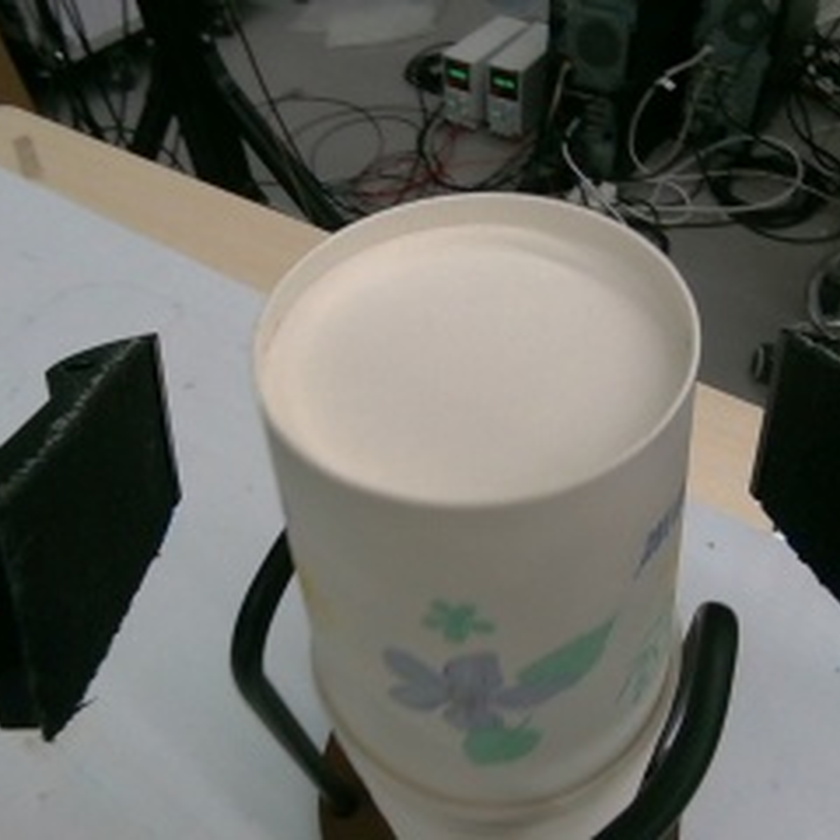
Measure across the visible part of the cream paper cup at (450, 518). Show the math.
Real size ≈ 5.0 cm
Edge pixels: (288, 518), (680, 518)
Size in the image = 680 - 288 = 392 px
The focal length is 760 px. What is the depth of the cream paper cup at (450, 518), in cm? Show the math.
Distance from the camera = focal length * real size / size in the image = 760 * 5.0 / 392 = 9.7 cm
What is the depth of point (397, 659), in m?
0.100
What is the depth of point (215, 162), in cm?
138.8
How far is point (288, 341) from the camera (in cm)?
10.0
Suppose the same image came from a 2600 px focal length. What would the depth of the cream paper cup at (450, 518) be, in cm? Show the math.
Distance from the camera = focal length * real size / size in the image = 2600 * 5.0 / 392 = 33.2 cm
